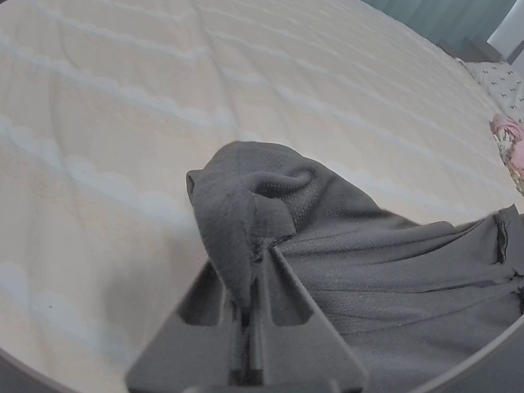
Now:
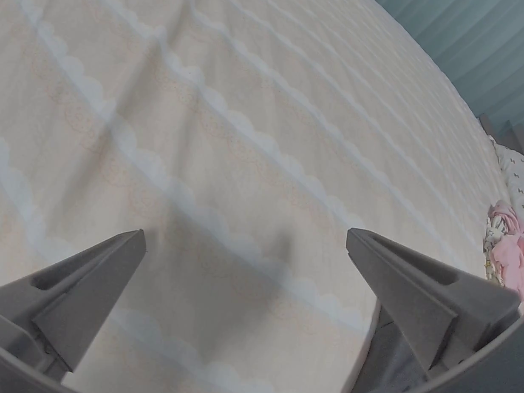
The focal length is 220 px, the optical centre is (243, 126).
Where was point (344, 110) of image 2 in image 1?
[379, 109]
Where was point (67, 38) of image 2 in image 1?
[119, 170]
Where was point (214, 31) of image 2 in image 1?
[256, 84]
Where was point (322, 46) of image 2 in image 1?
[328, 53]
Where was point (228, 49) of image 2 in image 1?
[281, 100]
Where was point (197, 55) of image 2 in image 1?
[266, 122]
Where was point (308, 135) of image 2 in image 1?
[378, 150]
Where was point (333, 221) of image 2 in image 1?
[427, 209]
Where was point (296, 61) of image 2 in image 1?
[326, 81]
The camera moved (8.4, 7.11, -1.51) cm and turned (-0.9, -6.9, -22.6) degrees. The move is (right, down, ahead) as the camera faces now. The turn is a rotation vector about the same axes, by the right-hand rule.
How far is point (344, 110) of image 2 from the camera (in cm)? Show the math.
In image 1: (379, 109)
Lens distortion: too large to triangulate
Estimated depth ≈ 25.8 cm
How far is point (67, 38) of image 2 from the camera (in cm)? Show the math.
In image 1: (119, 170)
Lens distortion: too large to triangulate
Estimated depth ≈ 14.9 cm
